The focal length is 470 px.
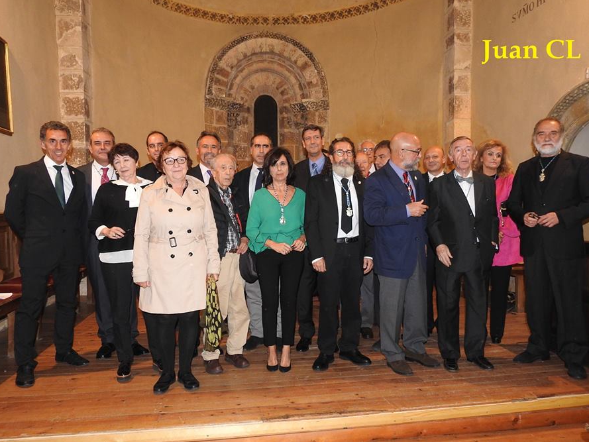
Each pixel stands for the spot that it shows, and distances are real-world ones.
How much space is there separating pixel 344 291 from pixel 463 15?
206 inches

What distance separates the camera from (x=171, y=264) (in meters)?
2.89

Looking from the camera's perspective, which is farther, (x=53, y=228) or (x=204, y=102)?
(x=204, y=102)

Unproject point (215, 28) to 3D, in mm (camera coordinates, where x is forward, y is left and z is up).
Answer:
(8416, 1415, 3463)

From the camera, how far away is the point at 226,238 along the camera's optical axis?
11.0ft

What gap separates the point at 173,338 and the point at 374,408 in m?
1.33

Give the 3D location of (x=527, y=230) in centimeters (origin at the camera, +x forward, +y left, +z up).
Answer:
(344, -173, -7)

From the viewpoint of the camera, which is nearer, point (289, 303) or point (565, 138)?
point (289, 303)

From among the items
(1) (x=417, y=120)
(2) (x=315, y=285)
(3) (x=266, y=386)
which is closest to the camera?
(3) (x=266, y=386)

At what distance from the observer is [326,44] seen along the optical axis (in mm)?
8470

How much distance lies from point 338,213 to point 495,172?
1681mm

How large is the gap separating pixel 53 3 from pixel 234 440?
6.06 metres

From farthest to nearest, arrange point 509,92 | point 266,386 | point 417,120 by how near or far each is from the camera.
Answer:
point 417,120, point 509,92, point 266,386

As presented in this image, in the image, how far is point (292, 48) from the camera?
8.56 metres

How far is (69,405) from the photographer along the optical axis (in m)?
2.85

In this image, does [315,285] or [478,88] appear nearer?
[315,285]

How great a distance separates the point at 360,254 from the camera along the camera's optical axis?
3.43 m

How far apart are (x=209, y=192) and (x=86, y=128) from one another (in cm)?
388

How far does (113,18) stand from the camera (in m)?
7.06

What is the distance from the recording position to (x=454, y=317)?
338cm

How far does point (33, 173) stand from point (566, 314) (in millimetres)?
3881

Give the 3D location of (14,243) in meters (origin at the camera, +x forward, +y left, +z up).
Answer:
(4.82, 2.86, -0.23)

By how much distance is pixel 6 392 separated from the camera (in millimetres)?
3081
